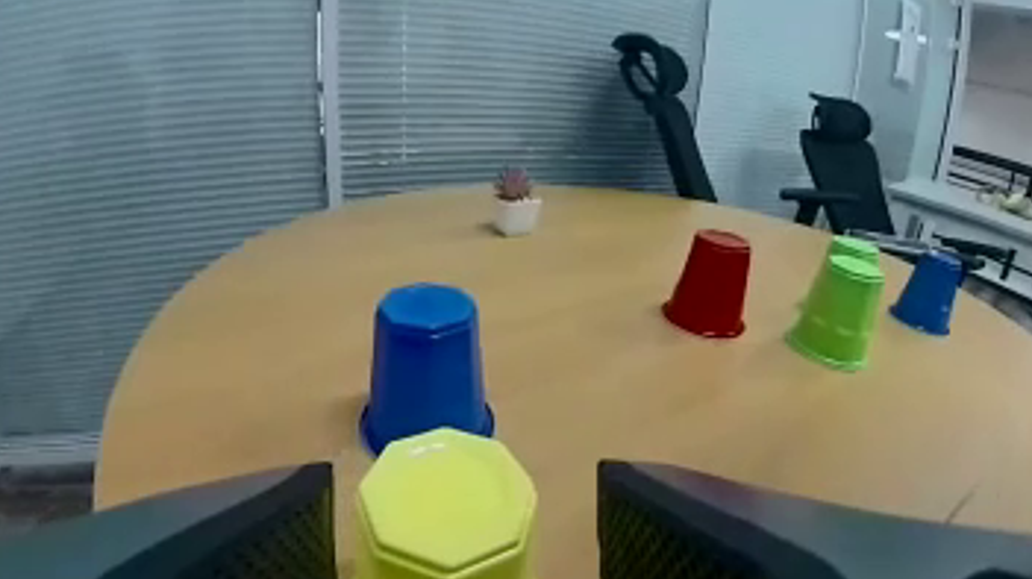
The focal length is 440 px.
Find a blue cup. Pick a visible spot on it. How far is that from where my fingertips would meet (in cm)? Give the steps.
Where the fingertips would meet: at (504, 459), depth ≈ 11.0 cm
Blue cup: at (430, 380), depth ≈ 19.7 cm
Forward = object depth − fingertip depth = 19.7 − 11.0 = 8.7 cm
Right of the fingertips ≈ -2.8 cm
Down from the fingertips ≈ 0.4 cm
Straight-line distance = √(forward² + right² + down²) = √(8.7² + (-2.8)² + 0.4²) = 9.1 cm
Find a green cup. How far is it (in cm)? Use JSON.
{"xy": [842, 307], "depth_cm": 29.0}
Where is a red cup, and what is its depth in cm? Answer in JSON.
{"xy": [710, 292], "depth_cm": 33.7}
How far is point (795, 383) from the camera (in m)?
0.28
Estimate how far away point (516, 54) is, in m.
1.03
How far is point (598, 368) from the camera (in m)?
0.30
